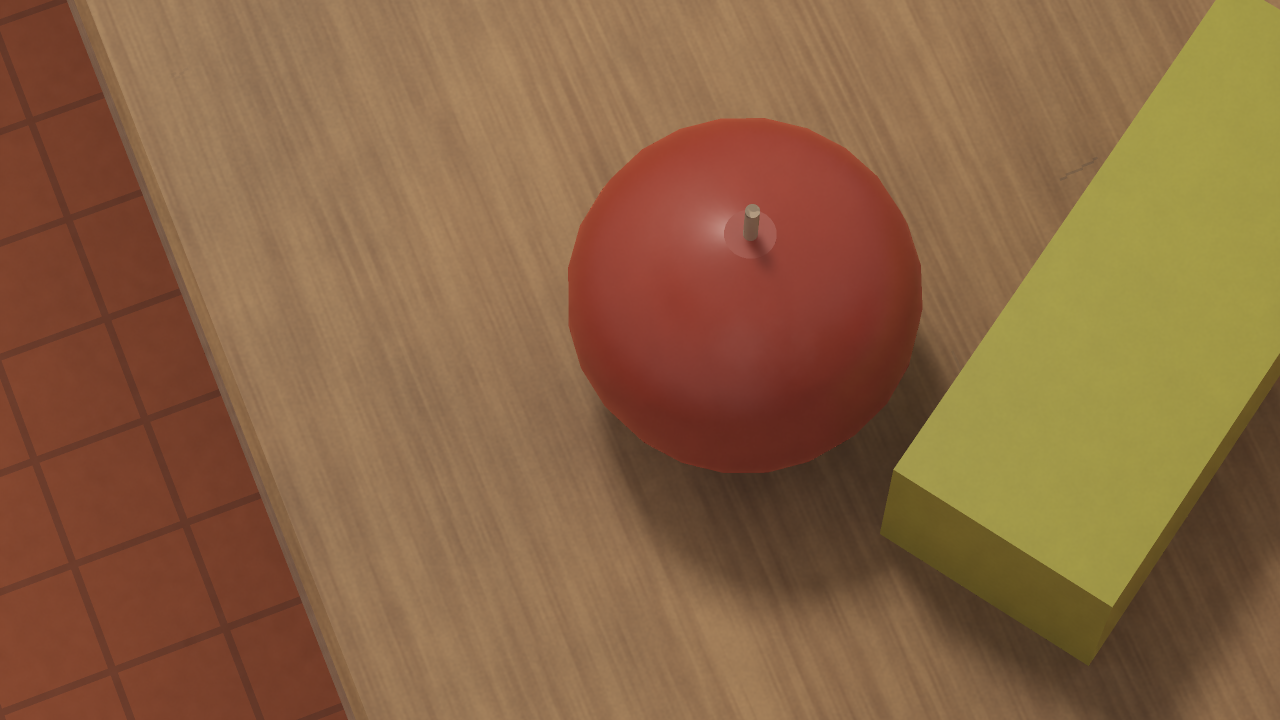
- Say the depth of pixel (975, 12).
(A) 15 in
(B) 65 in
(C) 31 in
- (C) 31 in
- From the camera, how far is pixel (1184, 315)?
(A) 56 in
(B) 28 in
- (B) 28 in
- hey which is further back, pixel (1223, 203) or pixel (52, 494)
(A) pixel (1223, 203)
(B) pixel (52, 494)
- (B) pixel (52, 494)
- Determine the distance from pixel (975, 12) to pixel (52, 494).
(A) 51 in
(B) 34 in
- (B) 34 in
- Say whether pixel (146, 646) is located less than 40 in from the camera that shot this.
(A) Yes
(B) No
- (B) No
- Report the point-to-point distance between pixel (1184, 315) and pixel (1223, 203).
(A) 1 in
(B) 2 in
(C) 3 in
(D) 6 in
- (A) 1 in
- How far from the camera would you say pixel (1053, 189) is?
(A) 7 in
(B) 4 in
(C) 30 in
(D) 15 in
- (C) 30 in
